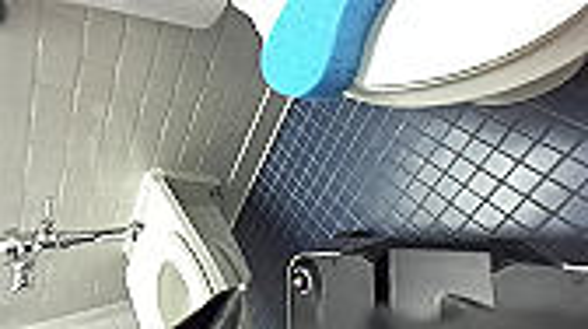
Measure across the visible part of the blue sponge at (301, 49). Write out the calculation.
True span ≈ 12.7 cm
Edges: (264, 49), (362, 49)
Apparent span = 362 - 264 = 98 px
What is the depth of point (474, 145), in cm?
69.9
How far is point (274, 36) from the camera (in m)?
0.397
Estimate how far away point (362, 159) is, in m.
0.924
